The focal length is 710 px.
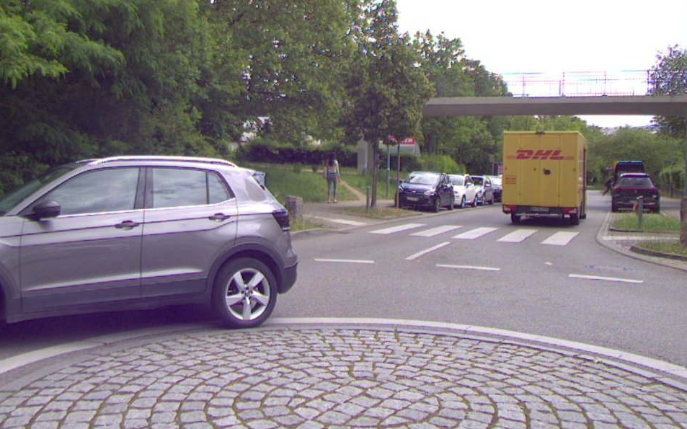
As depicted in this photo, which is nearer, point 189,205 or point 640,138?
point 189,205

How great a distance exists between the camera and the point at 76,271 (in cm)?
601

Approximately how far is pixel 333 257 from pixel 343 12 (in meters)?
21.5

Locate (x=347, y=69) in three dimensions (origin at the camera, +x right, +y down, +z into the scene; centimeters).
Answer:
(7, -441, 2226)

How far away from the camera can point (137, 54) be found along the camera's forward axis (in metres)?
16.5

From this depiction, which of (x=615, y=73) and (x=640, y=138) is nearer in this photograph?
(x=615, y=73)

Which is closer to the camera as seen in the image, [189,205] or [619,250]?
[189,205]

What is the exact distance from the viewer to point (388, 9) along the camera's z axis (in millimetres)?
23200

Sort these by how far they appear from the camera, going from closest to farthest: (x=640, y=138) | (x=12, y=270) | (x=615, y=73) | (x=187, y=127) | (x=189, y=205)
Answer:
(x=12, y=270), (x=189, y=205), (x=187, y=127), (x=615, y=73), (x=640, y=138)

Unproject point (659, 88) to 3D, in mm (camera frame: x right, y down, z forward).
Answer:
(19041, -7457, 45011)

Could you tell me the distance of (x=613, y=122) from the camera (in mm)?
72205

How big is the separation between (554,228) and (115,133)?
11.4 meters

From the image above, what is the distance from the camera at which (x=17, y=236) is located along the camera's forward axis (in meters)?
5.77

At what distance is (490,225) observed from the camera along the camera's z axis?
61.9 feet

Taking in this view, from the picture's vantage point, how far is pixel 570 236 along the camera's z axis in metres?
16.4

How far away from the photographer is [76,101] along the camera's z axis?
18008 mm

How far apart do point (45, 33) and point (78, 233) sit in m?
8.31

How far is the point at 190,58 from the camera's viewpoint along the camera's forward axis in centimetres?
1973

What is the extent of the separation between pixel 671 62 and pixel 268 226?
44.2m

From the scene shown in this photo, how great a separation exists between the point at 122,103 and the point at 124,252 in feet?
44.2

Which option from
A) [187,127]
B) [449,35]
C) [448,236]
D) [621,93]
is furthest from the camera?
[449,35]

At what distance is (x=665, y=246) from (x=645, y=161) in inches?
2721

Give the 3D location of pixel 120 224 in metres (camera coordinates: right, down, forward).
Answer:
(-1.99, 0.09, 6.16)
